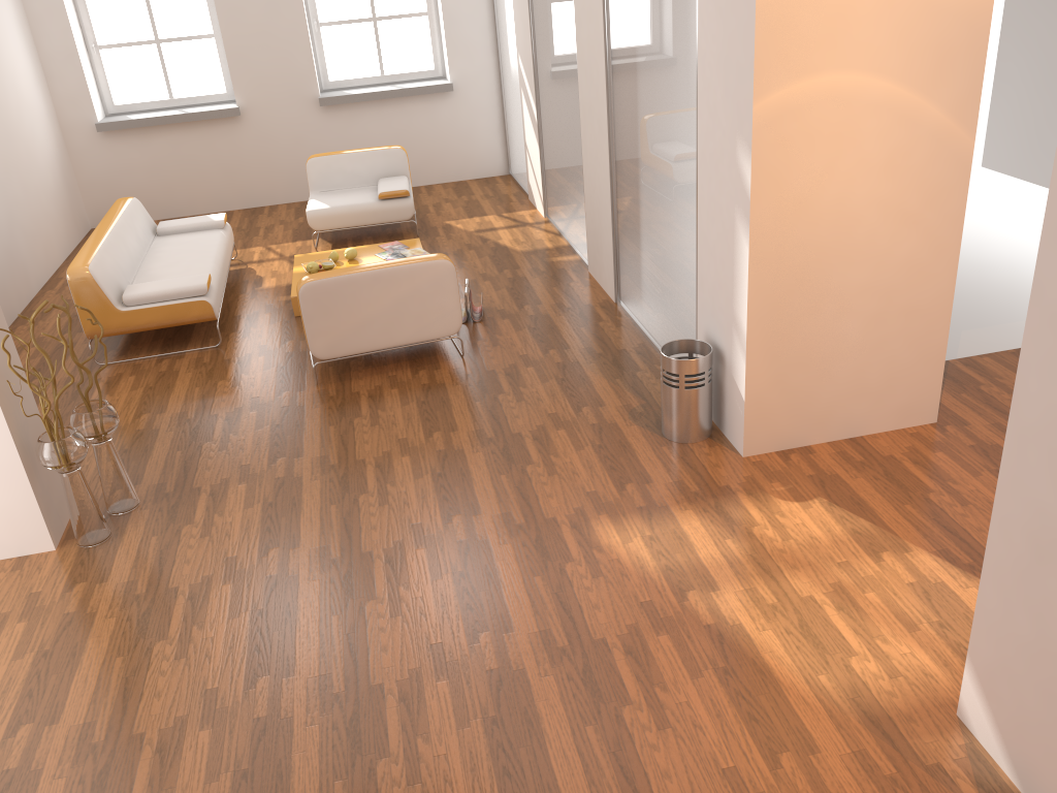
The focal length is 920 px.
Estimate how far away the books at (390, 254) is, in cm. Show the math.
Opposite edges: (376, 255), (407, 251)
Real size ≈ 24.2 cm
Apparent size = √((407 − 376)² + (255 − 251)²) = 31 px
Distance = focal length × real size ÷ apparent size = 920 × 24.2 ÷ 31 = 718.2 cm
